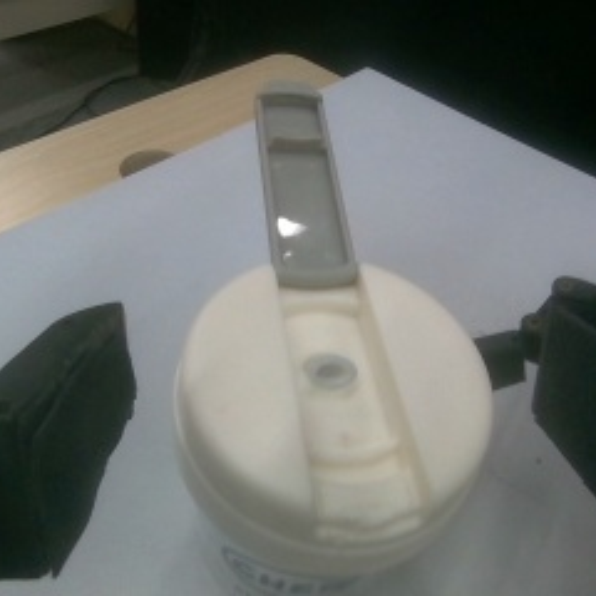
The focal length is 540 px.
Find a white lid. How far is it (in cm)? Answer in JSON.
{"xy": [334, 401], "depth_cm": 12.9}
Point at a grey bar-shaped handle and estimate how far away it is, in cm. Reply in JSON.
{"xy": [314, 266], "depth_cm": 15.8}
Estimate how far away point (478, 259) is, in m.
0.35
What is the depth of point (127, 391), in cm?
9.5
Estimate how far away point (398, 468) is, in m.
0.12
